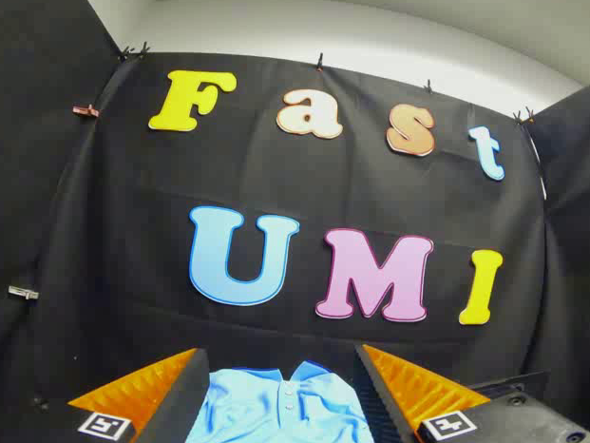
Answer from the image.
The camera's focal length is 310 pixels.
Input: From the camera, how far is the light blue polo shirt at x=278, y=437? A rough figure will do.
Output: 24 cm
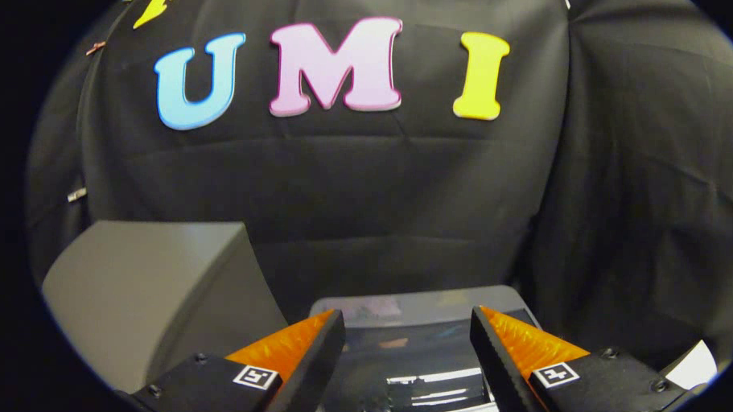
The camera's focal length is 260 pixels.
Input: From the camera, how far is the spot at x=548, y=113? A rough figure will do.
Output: 64 cm
